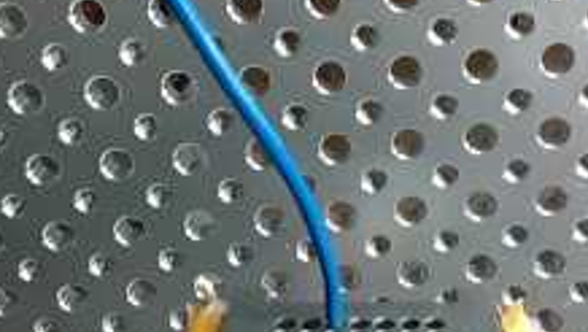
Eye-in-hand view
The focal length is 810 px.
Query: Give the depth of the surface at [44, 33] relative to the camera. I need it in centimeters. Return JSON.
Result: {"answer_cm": 21.6}
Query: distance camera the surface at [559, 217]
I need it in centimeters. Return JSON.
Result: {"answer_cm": 22.9}
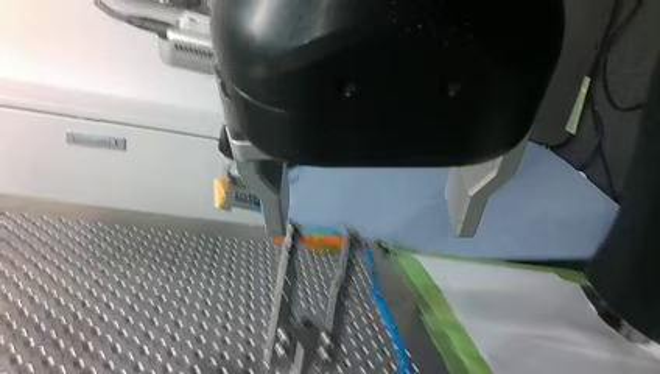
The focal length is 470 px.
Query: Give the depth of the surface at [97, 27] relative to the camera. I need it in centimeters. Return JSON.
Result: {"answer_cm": 114.0}
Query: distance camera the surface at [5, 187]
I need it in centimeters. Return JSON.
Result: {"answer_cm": 102.3}
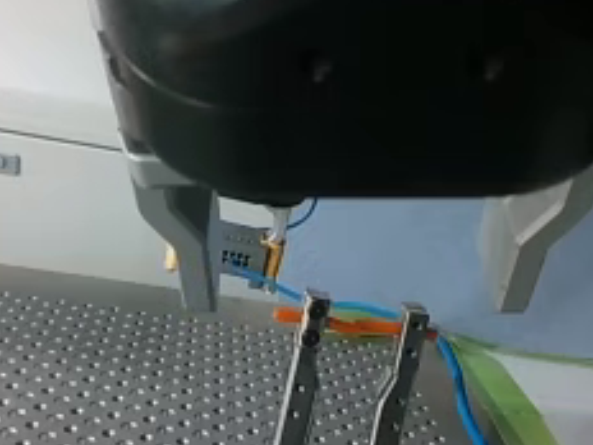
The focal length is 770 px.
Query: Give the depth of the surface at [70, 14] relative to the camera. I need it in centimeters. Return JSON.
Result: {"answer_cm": 121.3}
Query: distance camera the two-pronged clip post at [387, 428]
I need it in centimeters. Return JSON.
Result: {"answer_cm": 19.1}
